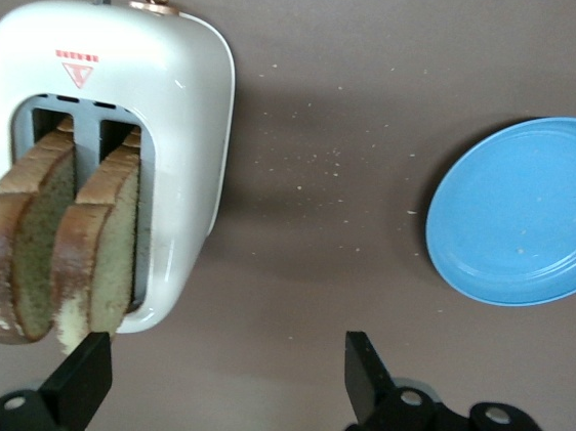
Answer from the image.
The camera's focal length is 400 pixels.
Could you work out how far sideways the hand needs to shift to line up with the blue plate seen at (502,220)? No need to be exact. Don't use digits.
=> right: two hundred fifty-nine millimetres
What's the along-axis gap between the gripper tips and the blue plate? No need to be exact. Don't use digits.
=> two hundred thirty-four millimetres
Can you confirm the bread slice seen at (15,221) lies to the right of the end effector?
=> nope
